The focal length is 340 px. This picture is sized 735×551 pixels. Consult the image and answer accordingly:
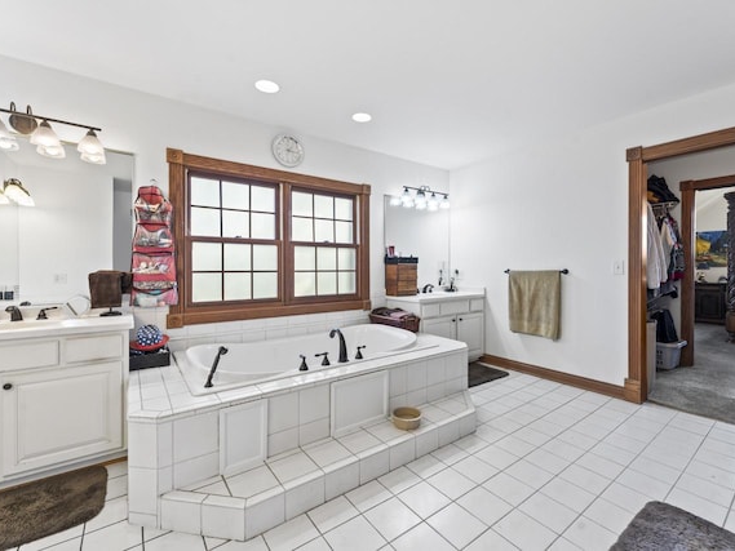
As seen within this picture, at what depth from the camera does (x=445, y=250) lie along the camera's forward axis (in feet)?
15.5

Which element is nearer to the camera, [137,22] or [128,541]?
[128,541]

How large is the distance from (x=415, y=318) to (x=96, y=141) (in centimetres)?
297

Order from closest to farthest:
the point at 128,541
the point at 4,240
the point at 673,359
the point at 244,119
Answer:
the point at 128,541
the point at 4,240
the point at 244,119
the point at 673,359

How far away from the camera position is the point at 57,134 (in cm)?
244

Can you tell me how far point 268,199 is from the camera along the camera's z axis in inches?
133

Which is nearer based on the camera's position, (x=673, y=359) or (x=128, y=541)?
(x=128, y=541)

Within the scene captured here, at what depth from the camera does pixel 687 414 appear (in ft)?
9.00

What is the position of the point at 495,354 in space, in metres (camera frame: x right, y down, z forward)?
(1.59, 0.98, 4.20)

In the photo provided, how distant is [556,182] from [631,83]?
118 cm

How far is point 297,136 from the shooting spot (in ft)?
11.2

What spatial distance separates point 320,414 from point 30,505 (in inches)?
60.1

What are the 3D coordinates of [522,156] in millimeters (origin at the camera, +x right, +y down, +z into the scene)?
(1778, -1359, 3865)

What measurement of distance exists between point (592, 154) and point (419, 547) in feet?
11.7

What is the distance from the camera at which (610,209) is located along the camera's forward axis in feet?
10.3

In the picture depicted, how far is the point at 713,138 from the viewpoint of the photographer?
2.55 m

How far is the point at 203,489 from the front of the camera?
67.0 inches

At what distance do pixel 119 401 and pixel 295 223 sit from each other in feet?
6.80

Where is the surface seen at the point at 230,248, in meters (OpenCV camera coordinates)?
(-1.26, -0.25, 3.21)

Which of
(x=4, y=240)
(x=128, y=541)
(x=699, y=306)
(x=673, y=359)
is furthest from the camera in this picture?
(x=699, y=306)

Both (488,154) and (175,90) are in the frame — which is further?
(488,154)

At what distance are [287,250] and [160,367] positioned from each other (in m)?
1.47

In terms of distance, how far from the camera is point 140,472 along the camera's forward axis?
1.66 m
